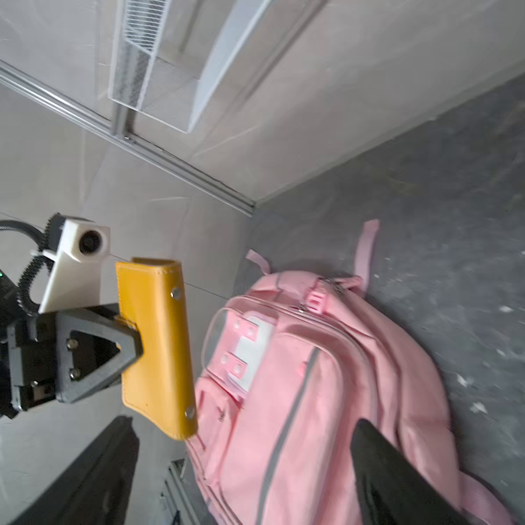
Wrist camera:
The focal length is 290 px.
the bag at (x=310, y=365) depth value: 35.5 cm
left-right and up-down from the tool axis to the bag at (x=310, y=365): right by 8.4 cm, then down by 17.6 cm
